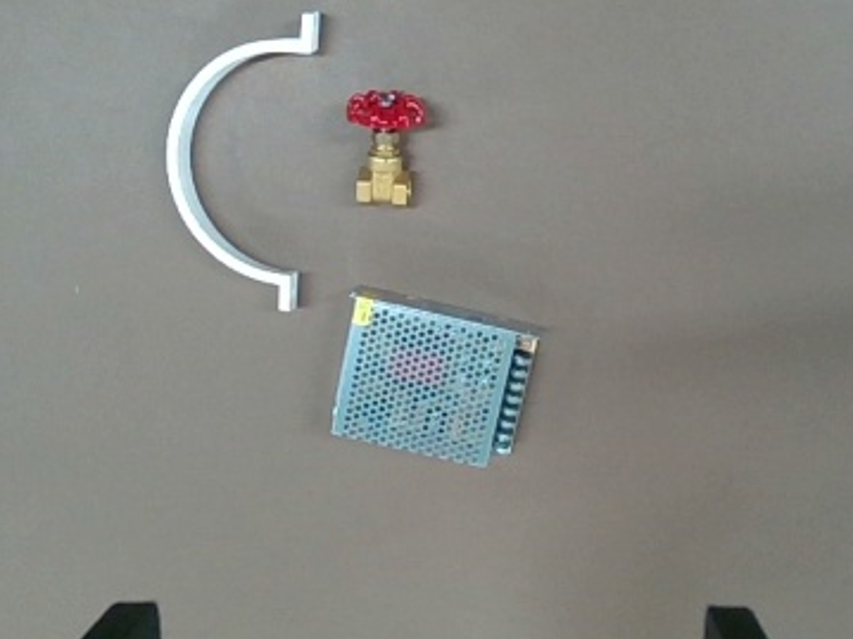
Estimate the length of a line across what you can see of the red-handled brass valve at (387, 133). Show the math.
Real size ≈ 7.2 cm
Opposite edges: (387, 91), (387, 203)
Size in pixels = 203 - 91 = 112 px
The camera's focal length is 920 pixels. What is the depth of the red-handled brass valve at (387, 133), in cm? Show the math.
Depth = focal length × real size / size in pixels = 920 × 7.2 / 112 = 59.1 cm
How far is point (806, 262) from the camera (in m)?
0.633
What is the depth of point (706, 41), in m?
0.606
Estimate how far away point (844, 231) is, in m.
0.628
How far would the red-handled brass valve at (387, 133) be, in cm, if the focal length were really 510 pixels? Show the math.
Depth = focal length × real size / size in pixels = 510 × 7.2 / 112 = 32.8 cm
